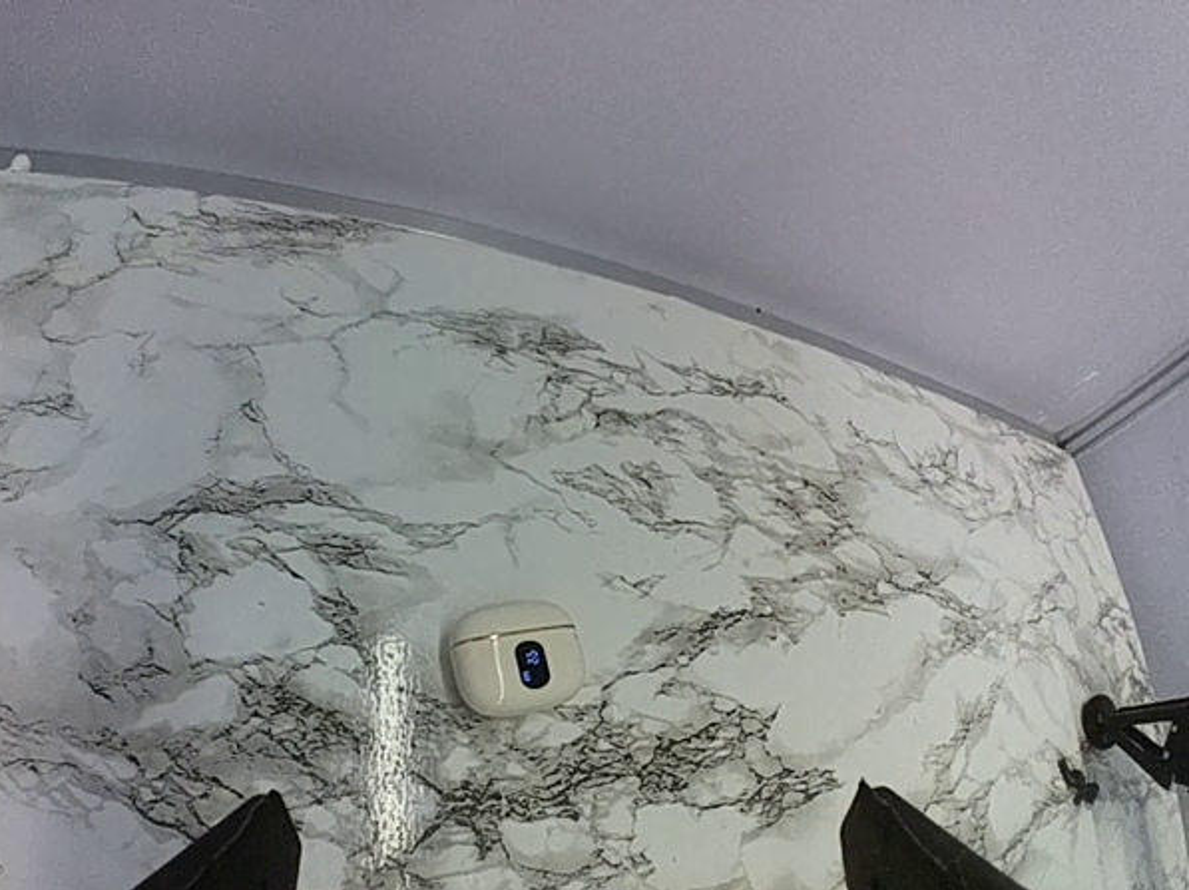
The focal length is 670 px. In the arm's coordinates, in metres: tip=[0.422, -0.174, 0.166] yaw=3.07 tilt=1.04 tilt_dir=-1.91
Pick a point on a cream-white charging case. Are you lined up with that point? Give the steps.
Cream-white charging case: at (514, 652)
Where the gripper would land if lowered straight down: (392, 846)
Error right in the image ≈ 0.038 m
Error up in the image ≈ 0.076 m
Image right, in the arm's axes = (cos(yaw), sin(yaw)) = (cos(3.07), sin(3.07)) = (-0.997, 0.072)
Image up, in the arm's axes = (-sin(yaw), cos(yaw)) = (-0.072, -0.997)
Move = error right * image right + error up * image up = 0.038 * (-0.997, 0.072) + 0.076 * (-0.072, -0.997) = (-0.043, -0.073) m
Goal = tip + move = (0.422, -0.174) + (-0.043, -0.073) = (0.379, -0.247) m
Distance to move = sqrt((-0.043)^2 + (-0.073)^2) = 0.085 m
Lined up (within 0.02 m)? 0.085 >= 0.02, so no
